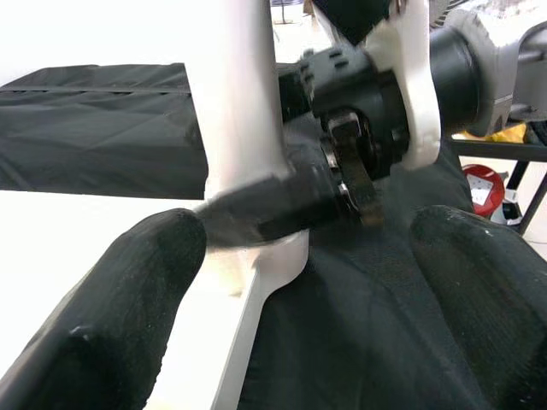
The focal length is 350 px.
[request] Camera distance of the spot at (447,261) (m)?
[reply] Approximately 0.083 meters.
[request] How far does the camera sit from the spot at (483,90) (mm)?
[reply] Looks like 135 millimeters.
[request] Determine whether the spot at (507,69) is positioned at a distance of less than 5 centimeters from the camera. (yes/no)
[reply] no
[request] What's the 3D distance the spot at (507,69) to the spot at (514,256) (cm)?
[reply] Approximately 9.2 centimeters.
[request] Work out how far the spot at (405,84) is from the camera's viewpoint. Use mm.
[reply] I'd say 121 millimeters.
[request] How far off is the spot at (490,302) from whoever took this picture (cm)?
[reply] Its depth is about 6.7 centimeters.
